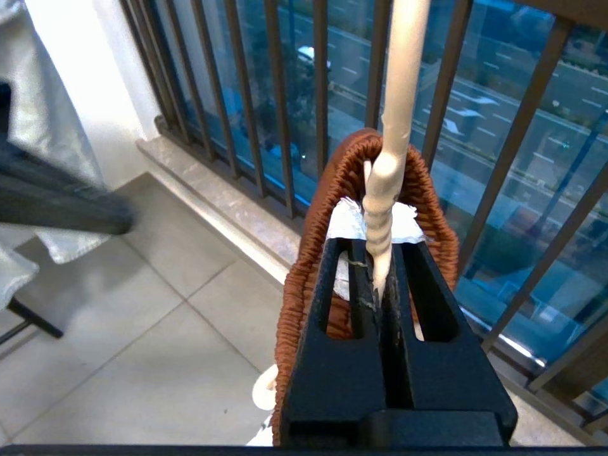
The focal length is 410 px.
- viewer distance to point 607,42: 42cm
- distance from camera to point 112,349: 141cm
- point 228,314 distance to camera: 146cm
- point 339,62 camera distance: 76cm
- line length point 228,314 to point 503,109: 115cm
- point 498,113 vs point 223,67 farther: point 223,67
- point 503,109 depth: 57cm
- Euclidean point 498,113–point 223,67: 74cm
